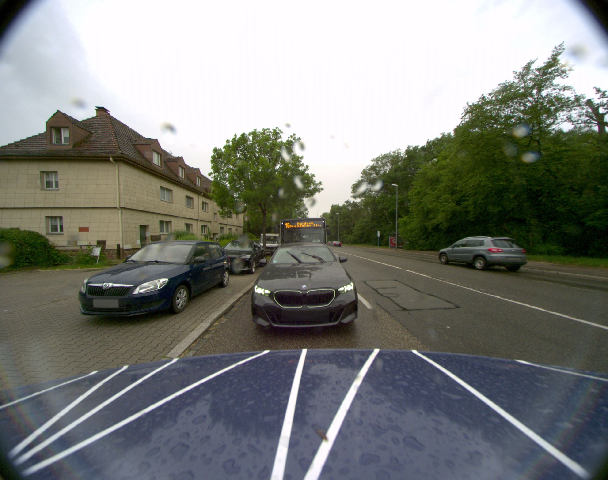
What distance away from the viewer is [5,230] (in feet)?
34.4

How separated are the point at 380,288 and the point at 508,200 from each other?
1632 cm

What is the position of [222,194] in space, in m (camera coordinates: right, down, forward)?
(-5.24, -3.04, 13.43)

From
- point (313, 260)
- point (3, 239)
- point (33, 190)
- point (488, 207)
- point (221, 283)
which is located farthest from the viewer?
point (488, 207)

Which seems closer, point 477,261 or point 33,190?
point 477,261

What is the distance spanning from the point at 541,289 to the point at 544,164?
11.0 meters

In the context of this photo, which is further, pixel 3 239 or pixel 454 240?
pixel 454 240

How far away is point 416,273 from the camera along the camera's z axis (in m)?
9.79

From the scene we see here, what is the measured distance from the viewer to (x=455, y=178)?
73.3ft

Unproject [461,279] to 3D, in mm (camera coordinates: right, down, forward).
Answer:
(6293, 1466, 8568)

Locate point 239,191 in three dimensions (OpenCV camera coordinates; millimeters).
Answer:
(-4129, -3169, 13343)

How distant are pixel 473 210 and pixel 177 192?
24750 millimetres

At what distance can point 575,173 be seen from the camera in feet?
42.3

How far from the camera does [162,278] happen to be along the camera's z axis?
415cm

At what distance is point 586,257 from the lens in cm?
1429

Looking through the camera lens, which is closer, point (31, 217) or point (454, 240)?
point (31, 217)

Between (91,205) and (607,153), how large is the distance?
1127 inches

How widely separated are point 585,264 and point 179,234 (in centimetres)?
2574

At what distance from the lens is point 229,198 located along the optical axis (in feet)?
44.8

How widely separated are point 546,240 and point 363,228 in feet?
105

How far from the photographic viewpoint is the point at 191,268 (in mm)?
4761

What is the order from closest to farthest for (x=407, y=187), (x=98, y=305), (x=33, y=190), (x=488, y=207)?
(x=98, y=305), (x=33, y=190), (x=488, y=207), (x=407, y=187)

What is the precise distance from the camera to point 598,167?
1187 centimetres
